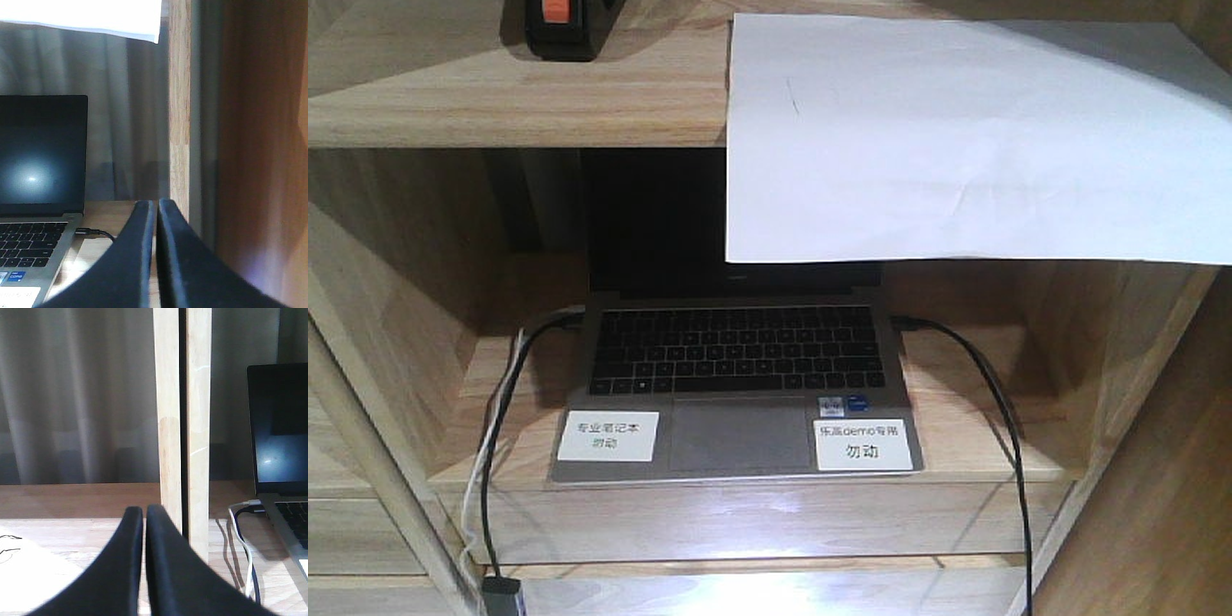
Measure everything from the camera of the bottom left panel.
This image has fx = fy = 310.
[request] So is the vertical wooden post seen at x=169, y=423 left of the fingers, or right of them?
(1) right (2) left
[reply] (1)
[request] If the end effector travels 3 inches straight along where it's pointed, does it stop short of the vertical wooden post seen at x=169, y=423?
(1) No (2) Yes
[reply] (2)
